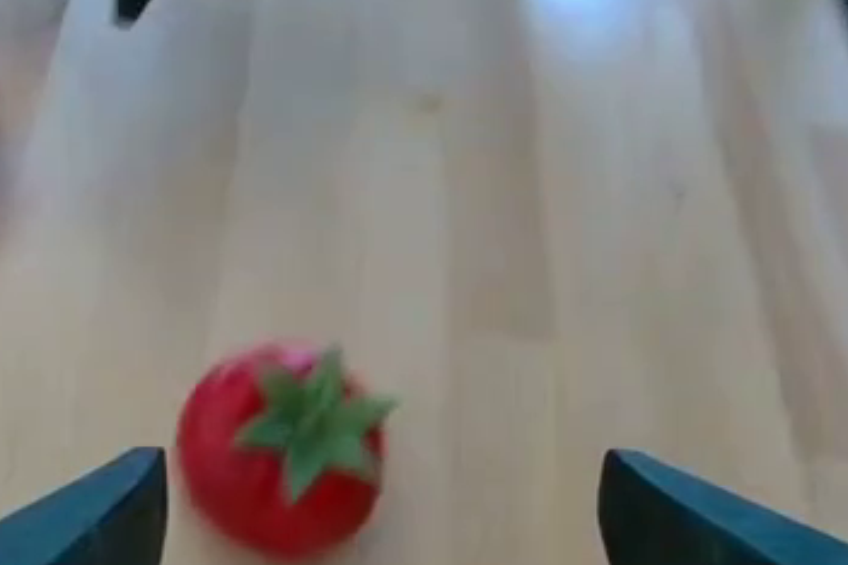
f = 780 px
how much do we shift the wrist sideways to center the fingers on the red tomato @ (x=281, y=455)
Answer: About 2.2 centimetres to the left.
Going 20 centimetres along the direction the fingers point: short of the red tomato @ (x=281, y=455) still?
Answer: No
